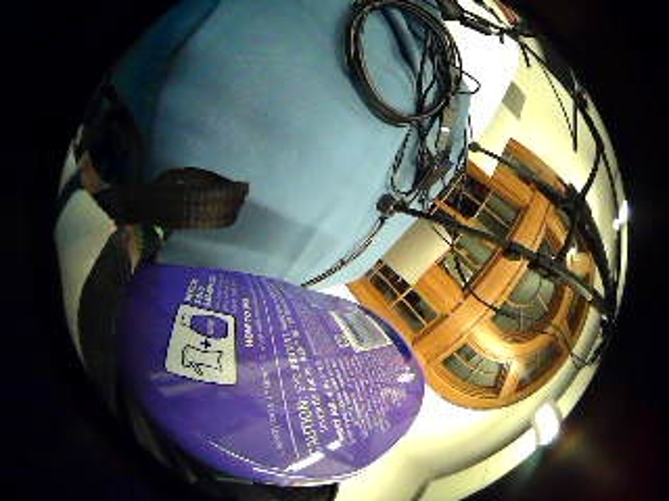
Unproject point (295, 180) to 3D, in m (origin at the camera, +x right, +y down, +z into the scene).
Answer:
(-0.041, -0.058, 0.141)

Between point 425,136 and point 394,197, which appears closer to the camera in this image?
point 425,136

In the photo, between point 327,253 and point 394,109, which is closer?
point 394,109

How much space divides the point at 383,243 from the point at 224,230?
30.9 centimetres

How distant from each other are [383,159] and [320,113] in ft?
0.340

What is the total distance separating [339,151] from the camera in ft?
0.472

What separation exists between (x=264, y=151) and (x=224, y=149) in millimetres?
31

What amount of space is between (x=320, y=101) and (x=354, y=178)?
94 mm

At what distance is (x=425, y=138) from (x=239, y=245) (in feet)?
0.889

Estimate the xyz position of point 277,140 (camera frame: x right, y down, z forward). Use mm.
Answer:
(-50, -80, 106)

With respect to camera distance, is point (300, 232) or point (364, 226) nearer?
point (300, 232)

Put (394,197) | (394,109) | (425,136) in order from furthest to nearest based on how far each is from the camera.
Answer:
(394,197) → (425,136) → (394,109)

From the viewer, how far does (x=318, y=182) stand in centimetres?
15.6

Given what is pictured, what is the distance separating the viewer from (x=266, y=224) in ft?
0.508

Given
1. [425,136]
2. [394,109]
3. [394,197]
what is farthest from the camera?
[394,197]

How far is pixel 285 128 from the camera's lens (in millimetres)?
103

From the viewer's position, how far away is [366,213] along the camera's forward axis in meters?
0.245

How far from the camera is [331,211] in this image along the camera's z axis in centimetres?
19.5

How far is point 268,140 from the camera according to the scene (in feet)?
0.338

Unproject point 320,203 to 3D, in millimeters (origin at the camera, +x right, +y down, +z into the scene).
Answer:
(-21, -43, 177)

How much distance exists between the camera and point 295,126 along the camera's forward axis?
0.348 feet

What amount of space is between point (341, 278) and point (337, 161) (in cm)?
26.1

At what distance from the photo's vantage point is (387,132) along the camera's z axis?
156 mm
